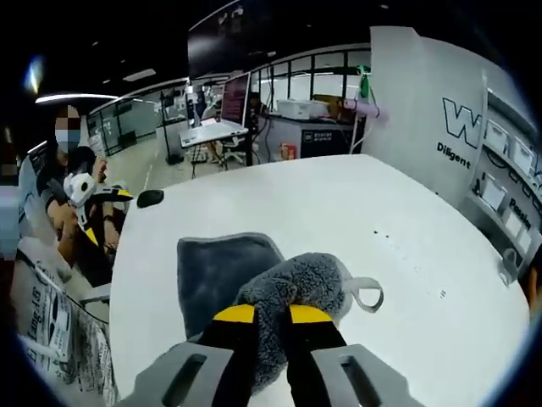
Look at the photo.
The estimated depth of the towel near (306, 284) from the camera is 11.1 centimetres.
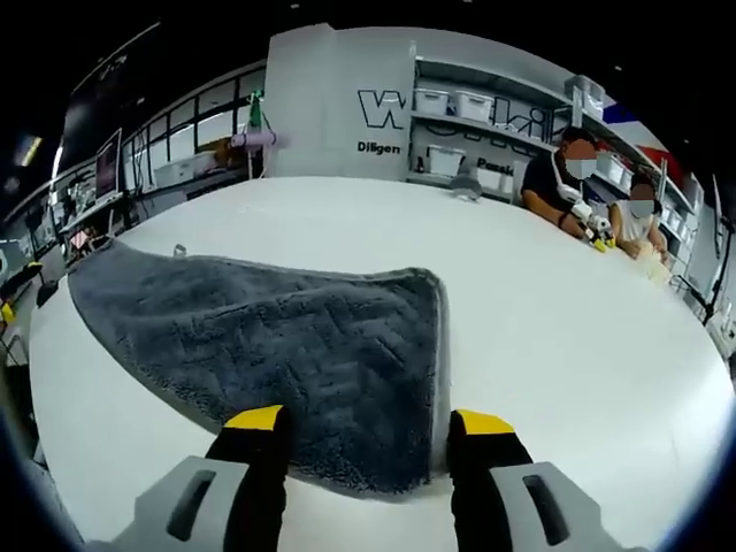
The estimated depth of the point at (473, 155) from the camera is 192.9 centimetres.
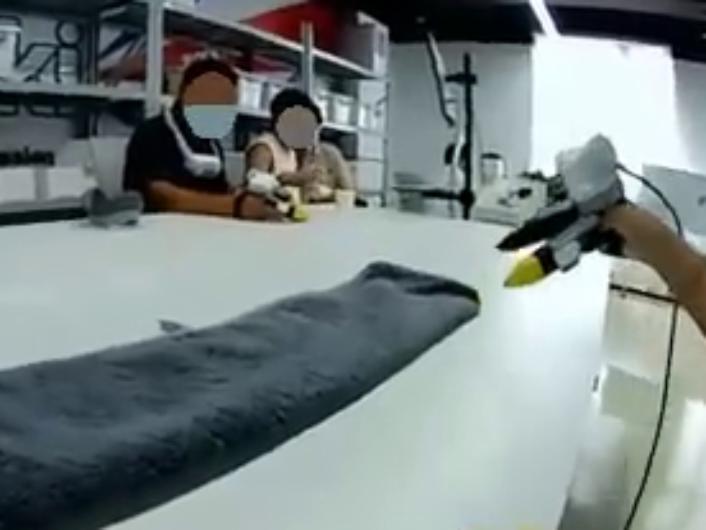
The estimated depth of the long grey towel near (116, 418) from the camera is 26.5 centimetres.
